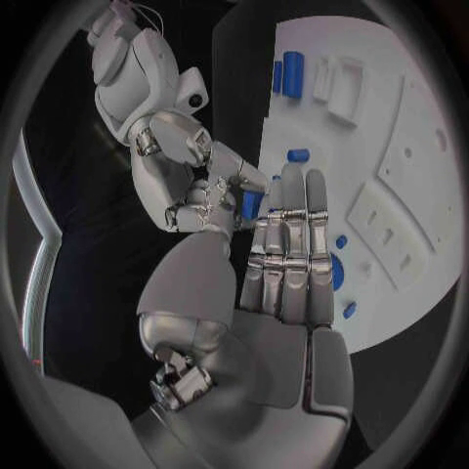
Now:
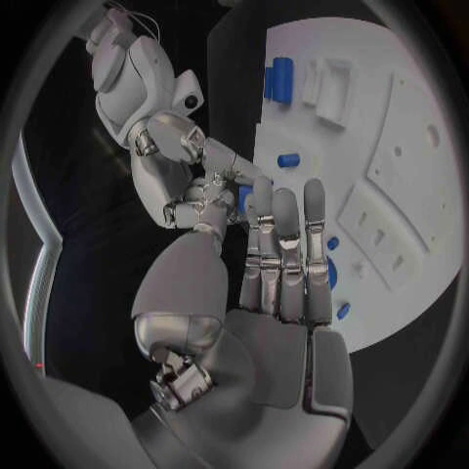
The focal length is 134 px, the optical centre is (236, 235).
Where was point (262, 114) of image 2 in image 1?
[270, 109]
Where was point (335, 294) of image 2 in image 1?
[341, 294]
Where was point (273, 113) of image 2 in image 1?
[281, 108]
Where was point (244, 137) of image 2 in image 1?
[250, 132]
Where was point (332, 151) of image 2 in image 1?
[343, 149]
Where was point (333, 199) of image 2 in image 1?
[343, 197]
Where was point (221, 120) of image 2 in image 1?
[225, 115]
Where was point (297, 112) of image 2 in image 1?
[307, 108]
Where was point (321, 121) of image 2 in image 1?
[332, 118]
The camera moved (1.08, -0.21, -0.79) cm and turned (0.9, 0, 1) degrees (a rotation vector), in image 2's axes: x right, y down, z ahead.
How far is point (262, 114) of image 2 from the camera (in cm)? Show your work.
Same point in image 1: (270, 109)
Lens distortion: too large to triangulate
Depth ≈ 23.0 cm
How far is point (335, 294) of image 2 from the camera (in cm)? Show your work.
Same point in image 1: (341, 294)
Lens distortion: too large to triangulate
Depth ≈ 19.3 cm
